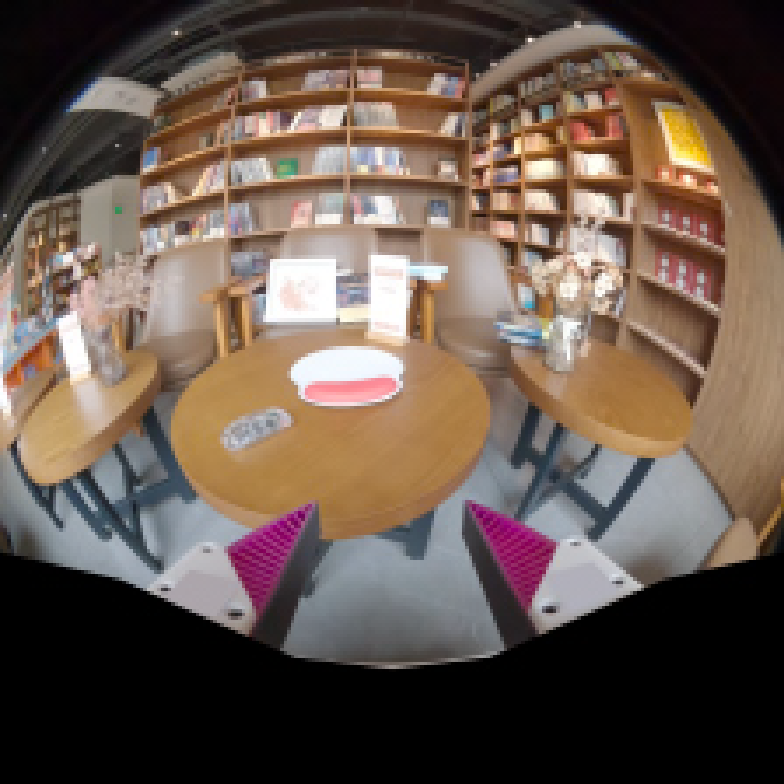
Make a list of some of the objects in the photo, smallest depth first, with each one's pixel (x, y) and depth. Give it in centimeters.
wooden side table: [610, 397]; 58.0 cm
glass vase: [572, 320]; 61.0 cm
white plate: [351, 362]; 66.9 cm
white sign stand: [390, 274]; 69.4 cm
brown leather chair: [187, 316]; 117.0 cm
framed picture: [299, 288]; 119.9 cm
brown leather chair: [348, 246]; 126.3 cm
brown leather chair: [477, 292]; 137.4 cm
book: [288, 166]; 173.4 cm
book: [302, 208]; 198.5 cm
book: [435, 208]; 204.0 cm

